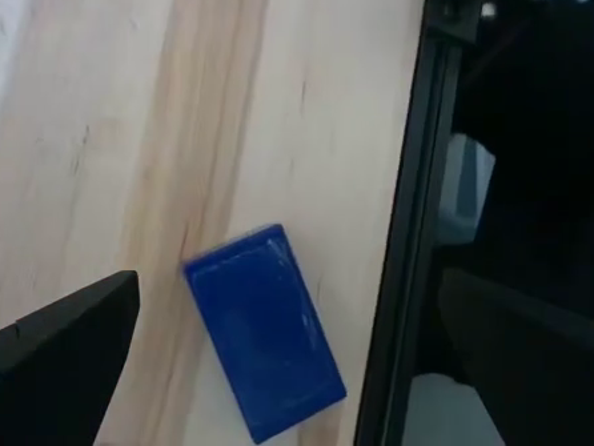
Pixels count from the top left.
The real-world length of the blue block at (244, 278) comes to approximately 2.4 in.
